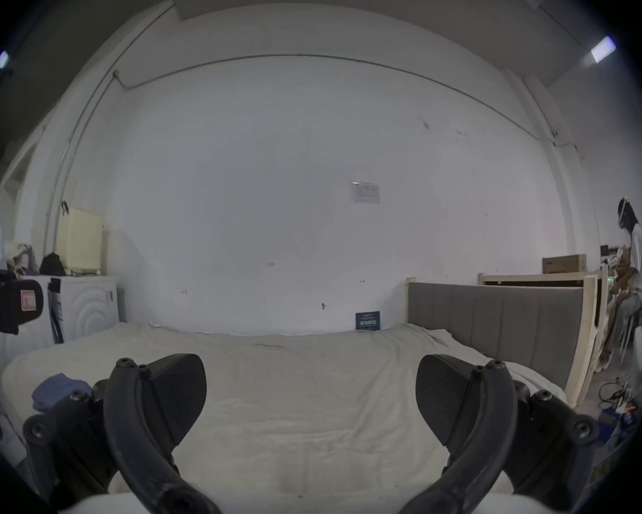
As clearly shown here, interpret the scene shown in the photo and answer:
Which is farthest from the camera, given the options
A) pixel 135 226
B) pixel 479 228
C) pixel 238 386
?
pixel 479 228

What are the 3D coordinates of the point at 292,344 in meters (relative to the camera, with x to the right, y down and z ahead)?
(-0.147, 0.467, 1.044)

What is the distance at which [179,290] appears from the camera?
48.51 inches

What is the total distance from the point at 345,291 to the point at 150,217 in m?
1.589

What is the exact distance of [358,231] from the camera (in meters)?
1.432

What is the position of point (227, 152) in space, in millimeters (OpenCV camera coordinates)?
(-709, -805, 1359)

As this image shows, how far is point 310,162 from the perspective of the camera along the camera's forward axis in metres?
1.433

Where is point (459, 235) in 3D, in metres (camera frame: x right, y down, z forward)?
(1.194, -0.188, 1.540)

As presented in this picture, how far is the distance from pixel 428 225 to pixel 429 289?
64.4cm

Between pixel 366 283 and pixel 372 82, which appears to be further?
pixel 372 82

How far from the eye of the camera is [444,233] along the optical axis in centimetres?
152.1

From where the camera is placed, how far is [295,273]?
135.1 cm

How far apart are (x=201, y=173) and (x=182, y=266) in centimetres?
70.8

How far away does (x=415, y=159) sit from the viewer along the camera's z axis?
1.548 m

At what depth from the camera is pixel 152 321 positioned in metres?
1.174

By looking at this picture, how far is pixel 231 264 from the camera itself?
130.0cm

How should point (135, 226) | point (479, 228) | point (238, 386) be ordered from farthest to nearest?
point (479, 228), point (135, 226), point (238, 386)

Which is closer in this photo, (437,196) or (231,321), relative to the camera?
(231,321)

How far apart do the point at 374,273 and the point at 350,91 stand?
66.24 inches

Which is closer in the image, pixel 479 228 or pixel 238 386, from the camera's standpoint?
pixel 238 386

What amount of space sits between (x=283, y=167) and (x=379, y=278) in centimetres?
104.5

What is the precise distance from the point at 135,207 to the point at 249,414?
5.772ft

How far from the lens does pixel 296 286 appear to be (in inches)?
52.88
